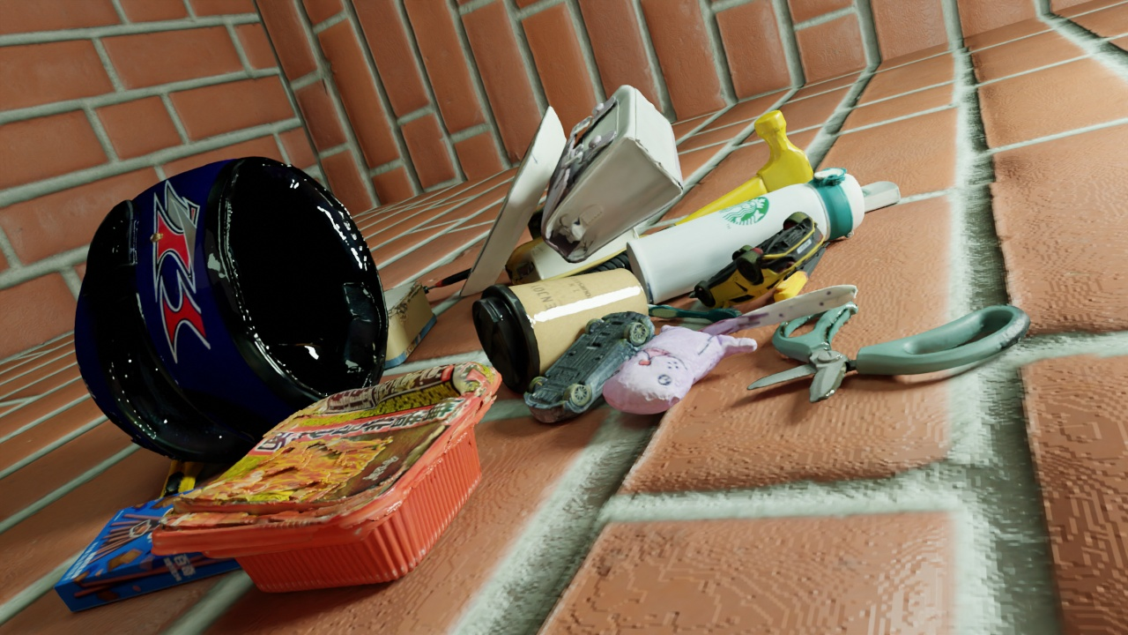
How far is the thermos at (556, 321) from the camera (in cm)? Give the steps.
Edges: (490, 362), (632, 272)
Actual span across the line of sight ≈ 14.2 cm
Apparent span = sqrt((632 - 490)^2 + (362 - 272)^2) = 168 px
Focal length ≈ 810 px
Distance = focal length * actual span / apparent span = 810 * 14.2 / 168 = 68.5 cm
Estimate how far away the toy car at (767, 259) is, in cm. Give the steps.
Edges: (706, 307), (821, 231)
Actual span across the line of sight ≈ 11.5 cm
Apparent span = sqrt((821 - 706)^2 + (307 - 231)^2) = 138 px
Distance = focal length * actual span / apparent span = 810 * 11.5 / 138 = 67.5 cm
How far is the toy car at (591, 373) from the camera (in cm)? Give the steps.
Edges: (642, 313), (536, 420)
Actual span across the line of sight ≈ 11.4 cm
Apparent span = sqrt((642 - 536)^2 + (420 - 313)^2) = 151 px
Distance = focal length * actual span / apparent span = 810 * 11.4 / 151 = 61.2 cm
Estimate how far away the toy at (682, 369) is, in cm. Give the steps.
Edges: (604, 397), (756, 342)
Actual span across the line of sight ≈ 11.2 cm
Apparent span = sqrt((756 - 604)^2 + (397 - 342)^2) = 162 px
Distance = focal length * actual span / apparent span = 810 * 11.2 / 162 = 56.0 cm
